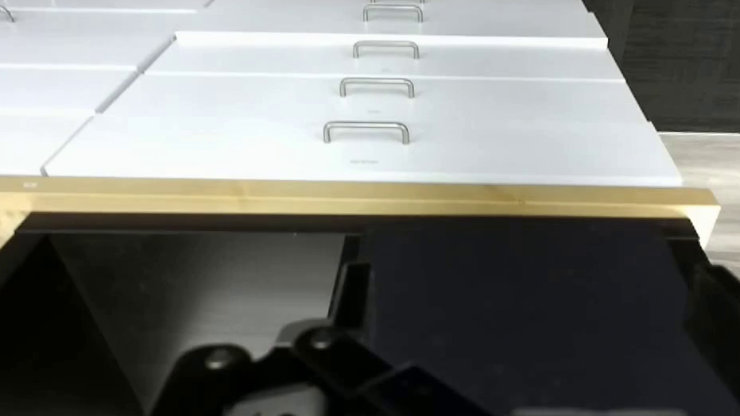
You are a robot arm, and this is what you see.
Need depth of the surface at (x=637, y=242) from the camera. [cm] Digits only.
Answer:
58.1
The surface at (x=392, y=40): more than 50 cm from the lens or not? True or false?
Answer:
True.
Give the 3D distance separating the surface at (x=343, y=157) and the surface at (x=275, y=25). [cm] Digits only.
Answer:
52.3
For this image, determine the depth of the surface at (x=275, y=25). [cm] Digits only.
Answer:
115.9
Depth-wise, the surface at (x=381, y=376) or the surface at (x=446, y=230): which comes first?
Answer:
surface at (x=381, y=376)
